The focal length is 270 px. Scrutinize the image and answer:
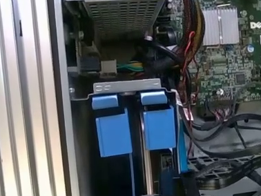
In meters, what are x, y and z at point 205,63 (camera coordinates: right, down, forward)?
(0.088, -0.041, 0.317)

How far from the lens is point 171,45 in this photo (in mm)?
286

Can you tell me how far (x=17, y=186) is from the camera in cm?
33.5

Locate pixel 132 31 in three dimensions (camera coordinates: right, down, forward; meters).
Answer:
(0.002, -0.064, 0.264)

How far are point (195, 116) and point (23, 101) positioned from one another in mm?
206

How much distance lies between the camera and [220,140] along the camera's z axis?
1.084 ft

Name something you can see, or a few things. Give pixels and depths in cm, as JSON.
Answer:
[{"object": "disk", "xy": [156, 159], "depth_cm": 18.7}, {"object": "small finned heatsink", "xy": [221, 25], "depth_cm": 30.8}]

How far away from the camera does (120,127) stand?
0.592 feet

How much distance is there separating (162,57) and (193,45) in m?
0.031

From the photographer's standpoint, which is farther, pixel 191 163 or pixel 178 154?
pixel 191 163

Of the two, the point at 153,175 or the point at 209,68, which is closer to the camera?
the point at 153,175

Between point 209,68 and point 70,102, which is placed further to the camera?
point 209,68

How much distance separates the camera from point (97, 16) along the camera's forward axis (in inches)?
8.03

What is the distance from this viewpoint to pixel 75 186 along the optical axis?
171 millimetres

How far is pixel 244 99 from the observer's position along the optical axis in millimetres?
321

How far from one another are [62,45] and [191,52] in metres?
0.133

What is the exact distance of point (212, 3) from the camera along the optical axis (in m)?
0.314

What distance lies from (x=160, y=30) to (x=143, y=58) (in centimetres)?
5.3
